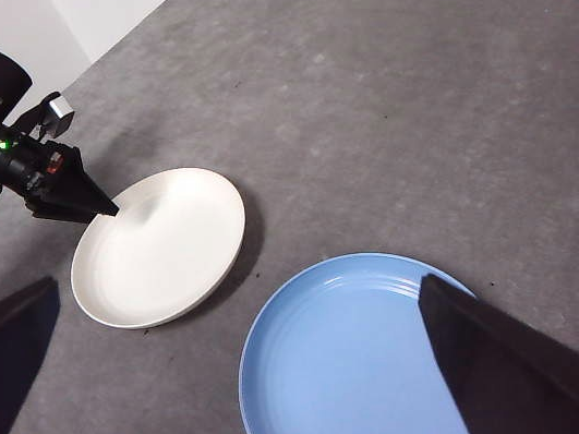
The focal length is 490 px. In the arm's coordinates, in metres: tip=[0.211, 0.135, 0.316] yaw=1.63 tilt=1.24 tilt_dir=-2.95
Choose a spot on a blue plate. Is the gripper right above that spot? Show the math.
Blue plate: pixel (351, 349)
Going straight down, the gripper lands: below the image
Offset right in the image ≈ -0.009 m
Offset up in the image ≈ 0.131 m
Image right, in the arm's axes = (cos(yaw), sin(yaw)) = (cos(1.63), sin(1.63)) = (-0.059, 0.998)
Image up, in the arm's axes = (-sin(yaw), cos(yaw)) = (-0.998, -0.059)
Move = offset right × image right + offset up × image up = -0.009 × (-0.059, 0.998) + 0.131 × (-0.998, -0.059) = (-0.130, -0.017) m
Target = tip + move = (0.211, 0.135) + (-0.130, -0.017) = (0.081, 0.118) m
Distance to move = √((-0.130)² + (-0.017)²) = 0.131 m
Lined up (within 0.02 m)? 0.131 ≥ 0.02, so no
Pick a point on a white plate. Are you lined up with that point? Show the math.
White plate: pixel (166, 250)
Going straight down, the gripper lands: below the image
Offset right in the image ≈ -0.187 m
Offset up in the image ≈ 0.271 m
Image right, in the arm's axes = (cos(yaw), sin(yaw)) = (cos(1.63), sin(1.63)) = (-0.059, 0.998)
Image up, in the arm's axes = (-sin(yaw), cos(yaw)) = (-0.998, -0.059)
Move = offset right × image right + offset up × image up = -0.187 × (-0.059, 0.998) + 0.271 × (-0.998, -0.059) = (-0.259, -0.203) m
Target = tip + move = (0.211, 0.135) + (-0.259, -0.203) = (-0.048, -0.068) m
Distance to move = √((-0.259)² + (-0.203)²) = 0.329 m
Lined up (within 0.02 m)? 0.329 ≥ 0.02, so no
